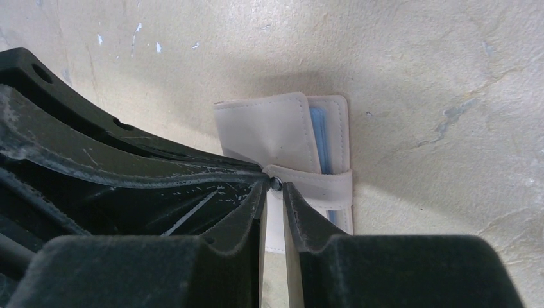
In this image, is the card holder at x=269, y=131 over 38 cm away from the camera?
No
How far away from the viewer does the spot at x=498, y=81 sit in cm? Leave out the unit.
10.9
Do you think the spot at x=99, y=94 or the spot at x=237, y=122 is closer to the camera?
spot at x=237, y=122
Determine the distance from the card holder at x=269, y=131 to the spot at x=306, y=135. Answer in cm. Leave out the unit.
2.1
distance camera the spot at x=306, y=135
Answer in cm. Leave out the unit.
14.5
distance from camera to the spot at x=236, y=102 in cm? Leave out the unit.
15.6
